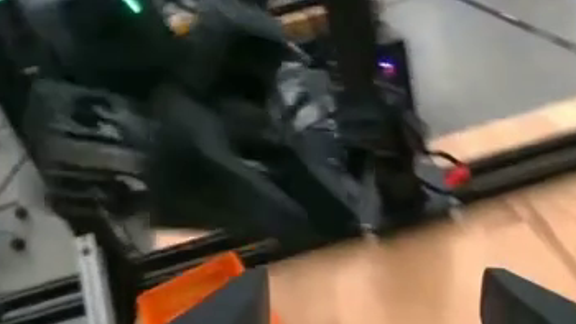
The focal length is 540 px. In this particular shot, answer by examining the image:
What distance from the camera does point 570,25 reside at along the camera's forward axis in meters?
3.306

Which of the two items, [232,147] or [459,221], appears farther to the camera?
[459,221]

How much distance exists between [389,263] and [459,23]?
372.7cm

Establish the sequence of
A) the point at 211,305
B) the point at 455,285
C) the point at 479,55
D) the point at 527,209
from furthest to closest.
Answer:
the point at 479,55
the point at 527,209
the point at 455,285
the point at 211,305

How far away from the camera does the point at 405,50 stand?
248.1 centimetres

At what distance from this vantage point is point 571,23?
10.914 feet

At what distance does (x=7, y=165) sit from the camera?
372.0 centimetres

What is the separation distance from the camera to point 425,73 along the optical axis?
3286 millimetres

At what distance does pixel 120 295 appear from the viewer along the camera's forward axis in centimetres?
65.2

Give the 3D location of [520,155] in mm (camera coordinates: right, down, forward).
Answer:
(308, -9, 683)

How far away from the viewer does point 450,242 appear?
23.51 inches

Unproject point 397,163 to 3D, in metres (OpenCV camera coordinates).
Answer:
(0.130, 0.002, 0.625)

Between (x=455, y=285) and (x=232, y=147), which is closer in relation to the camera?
(x=232, y=147)

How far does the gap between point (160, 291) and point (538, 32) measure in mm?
3466

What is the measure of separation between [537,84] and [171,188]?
2856 mm

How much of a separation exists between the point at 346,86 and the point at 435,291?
0.775 feet

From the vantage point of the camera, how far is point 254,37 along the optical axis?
308mm

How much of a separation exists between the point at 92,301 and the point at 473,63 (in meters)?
3.032

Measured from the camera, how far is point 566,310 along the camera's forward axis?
0.078 m

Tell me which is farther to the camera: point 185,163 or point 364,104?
point 364,104

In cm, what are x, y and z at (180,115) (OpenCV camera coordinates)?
(-5.1, -2.2, 26.2)

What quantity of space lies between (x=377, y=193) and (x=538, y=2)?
12.619 feet

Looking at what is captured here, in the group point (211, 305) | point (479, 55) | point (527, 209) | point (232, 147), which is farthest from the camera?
point (479, 55)
